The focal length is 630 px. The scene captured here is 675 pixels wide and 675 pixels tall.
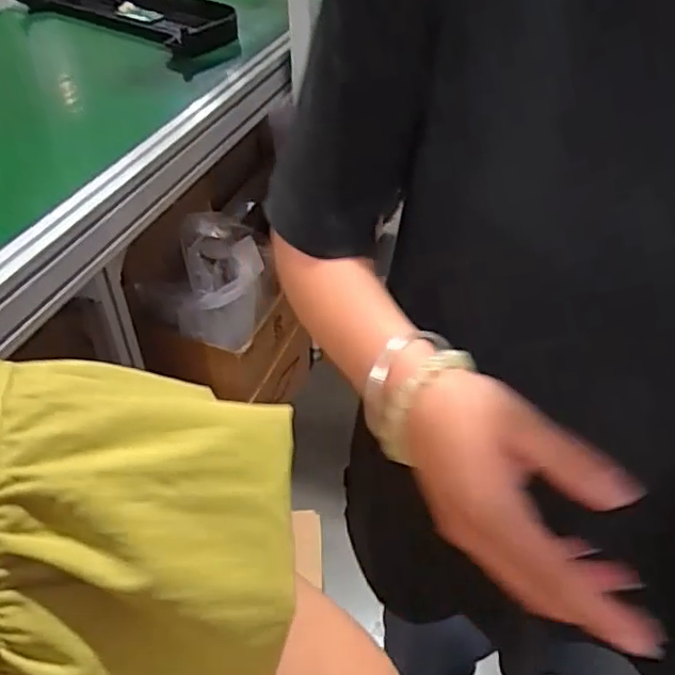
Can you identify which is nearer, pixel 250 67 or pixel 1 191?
pixel 250 67

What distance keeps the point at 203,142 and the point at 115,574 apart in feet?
2.905

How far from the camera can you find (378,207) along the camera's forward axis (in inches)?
15.97

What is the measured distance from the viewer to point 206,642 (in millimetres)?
154

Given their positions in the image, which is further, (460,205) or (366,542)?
(366,542)

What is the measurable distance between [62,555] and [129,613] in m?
0.021

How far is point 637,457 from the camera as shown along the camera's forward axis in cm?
41.2

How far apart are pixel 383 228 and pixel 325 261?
6.3cm

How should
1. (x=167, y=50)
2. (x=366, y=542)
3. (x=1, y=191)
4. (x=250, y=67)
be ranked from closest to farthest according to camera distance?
1. (x=366, y=542)
2. (x=250, y=67)
3. (x=167, y=50)
4. (x=1, y=191)

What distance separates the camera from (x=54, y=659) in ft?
0.475

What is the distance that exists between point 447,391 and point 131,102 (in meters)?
1.259

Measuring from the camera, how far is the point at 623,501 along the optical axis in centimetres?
24.1

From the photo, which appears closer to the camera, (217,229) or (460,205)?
(460,205)

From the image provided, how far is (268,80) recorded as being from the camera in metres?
1.077

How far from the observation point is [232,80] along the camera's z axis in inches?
39.09

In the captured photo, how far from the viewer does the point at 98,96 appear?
1354mm

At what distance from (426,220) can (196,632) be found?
12.22 inches

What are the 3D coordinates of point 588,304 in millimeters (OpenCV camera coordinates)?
(149, -20, 372)

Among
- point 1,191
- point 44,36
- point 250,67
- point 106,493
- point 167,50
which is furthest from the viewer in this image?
point 1,191

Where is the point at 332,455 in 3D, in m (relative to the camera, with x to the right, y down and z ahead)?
(-0.012, 0.265, 1.425)

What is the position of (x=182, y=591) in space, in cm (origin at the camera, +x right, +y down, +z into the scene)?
(-3.5, 5.8, 14.7)

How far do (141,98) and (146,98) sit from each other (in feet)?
0.037

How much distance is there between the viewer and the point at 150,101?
129.0cm
